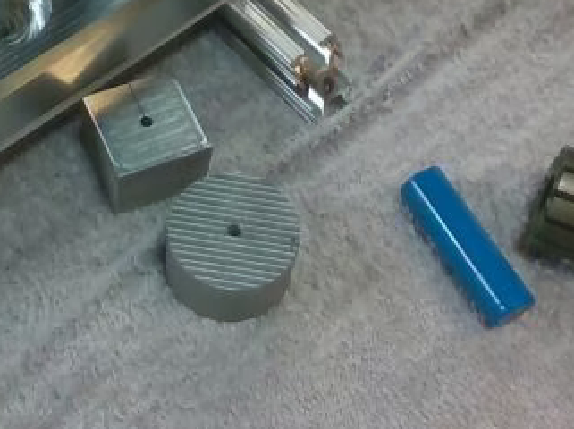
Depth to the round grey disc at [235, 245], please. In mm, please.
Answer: 396
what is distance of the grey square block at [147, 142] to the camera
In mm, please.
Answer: 416
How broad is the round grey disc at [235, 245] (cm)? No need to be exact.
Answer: 5
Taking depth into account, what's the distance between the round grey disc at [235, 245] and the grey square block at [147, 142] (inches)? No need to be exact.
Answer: 2
